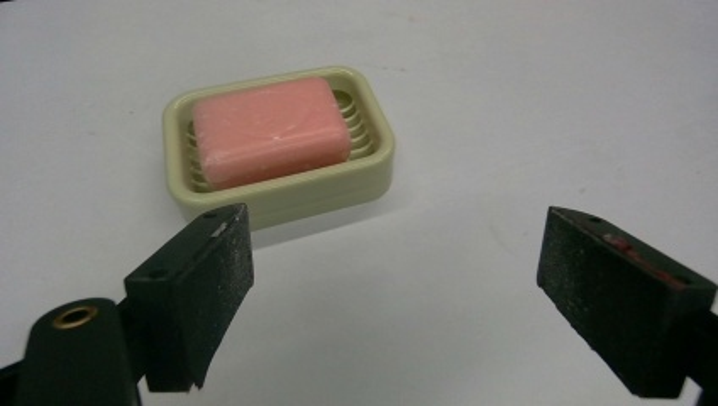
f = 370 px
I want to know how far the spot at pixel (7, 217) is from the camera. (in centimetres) 20.3 centimetres
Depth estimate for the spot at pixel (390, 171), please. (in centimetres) 21.4 centimetres
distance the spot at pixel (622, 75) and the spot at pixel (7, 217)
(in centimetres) 43.5 centimetres
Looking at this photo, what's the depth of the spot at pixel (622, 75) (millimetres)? 297 millimetres
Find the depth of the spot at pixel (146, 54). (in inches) 11.0 inches
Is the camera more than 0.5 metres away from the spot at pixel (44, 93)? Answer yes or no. no
